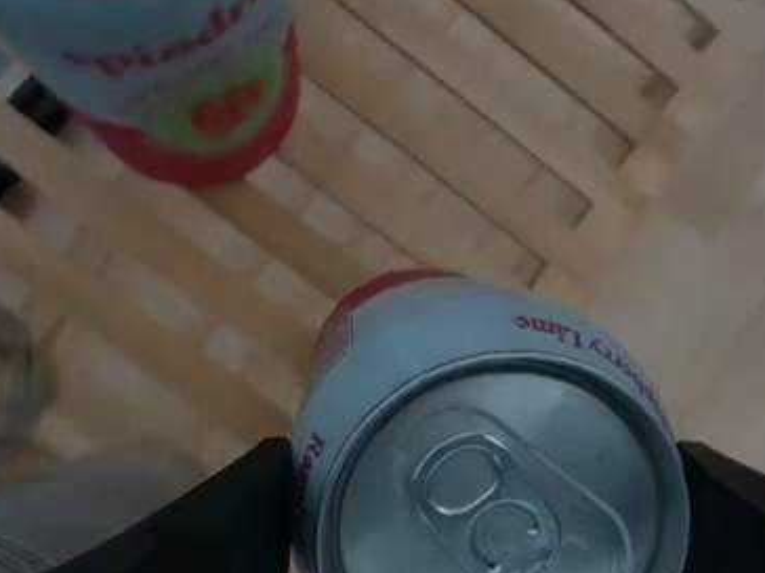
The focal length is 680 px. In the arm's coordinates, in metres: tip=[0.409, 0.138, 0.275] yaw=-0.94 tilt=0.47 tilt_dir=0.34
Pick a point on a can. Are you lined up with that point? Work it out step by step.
Can: at (490, 546)
Going straight down, the gripper lands at: (494, 481)
Offset right in the image ≈ -0.005 m
Offset up in the image ≈ -0.008 m
Image right, in the arm's axes = (cos(yaw), sin(yaw)) = (cos(-0.94), sin(-0.94)) = (0.590, -0.808)
Image up, in the arm's axes = (-sin(yaw), cos(yaw)) = (0.808, 0.590)
Move = offset right × image right + offset up × image up = -0.005 × (0.590, -0.808) + (-0.008) × (0.808, 0.590) = (-0.009, -0.001) m
New position = tip + move = (0.409, 0.138) + (-0.009, -0.001) = (0.400, 0.137) m
Distance to move = √((-0.009)² + (-0.001)²) = 0.009 m
Lined up (within 0.02 m)? 0.009 < 0.02, so yes
